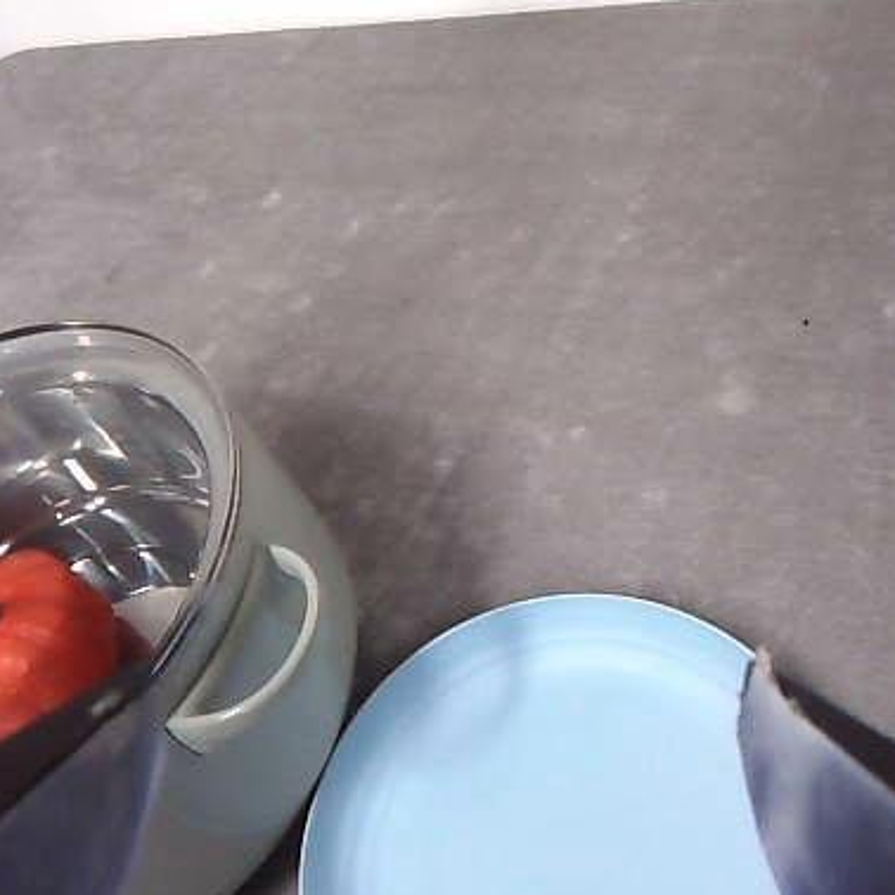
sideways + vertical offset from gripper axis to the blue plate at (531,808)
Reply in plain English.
About 3.1 cm to the right and 19.5 cm down.

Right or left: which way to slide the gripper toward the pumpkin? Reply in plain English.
I'd say left.

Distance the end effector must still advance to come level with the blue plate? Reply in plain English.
The blue plate: 22.6 cm.

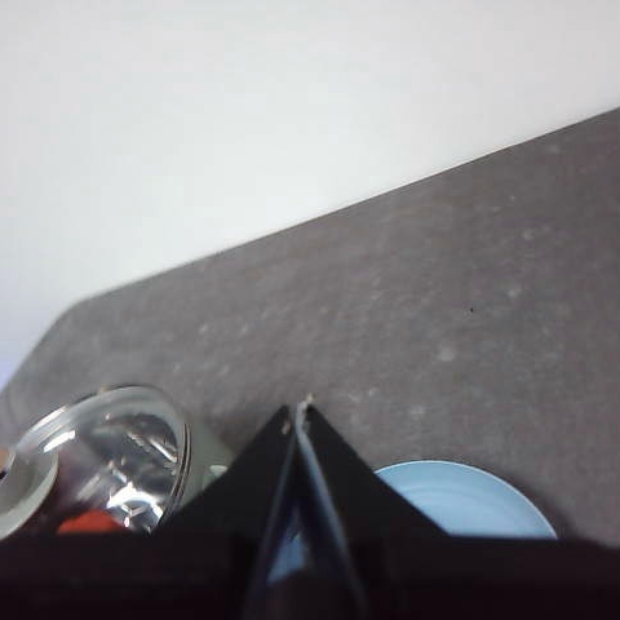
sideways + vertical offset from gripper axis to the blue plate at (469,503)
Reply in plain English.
About 11.8 cm to the right and 19.6 cm down.

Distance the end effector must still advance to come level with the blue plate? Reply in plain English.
The blue plate: 20.8 cm.

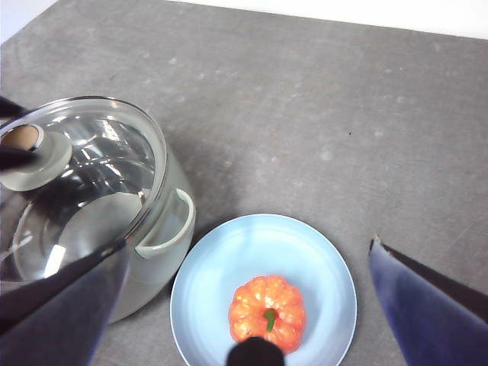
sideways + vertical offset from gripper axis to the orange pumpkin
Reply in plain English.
About 1.7 cm to the right and 16.1 cm down.

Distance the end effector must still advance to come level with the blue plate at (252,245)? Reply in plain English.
The blue plate: 25.5 cm.

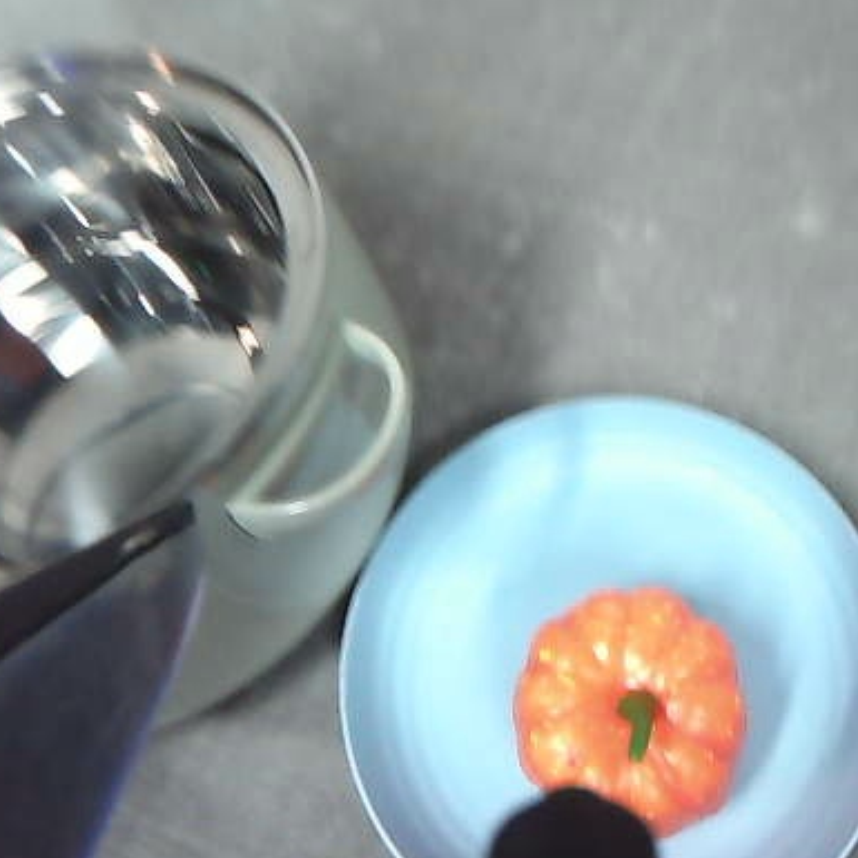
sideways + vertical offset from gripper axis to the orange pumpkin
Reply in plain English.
About 2.4 cm to the right and 15.2 cm down.

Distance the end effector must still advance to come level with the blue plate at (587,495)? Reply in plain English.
The blue plate: 24.8 cm.

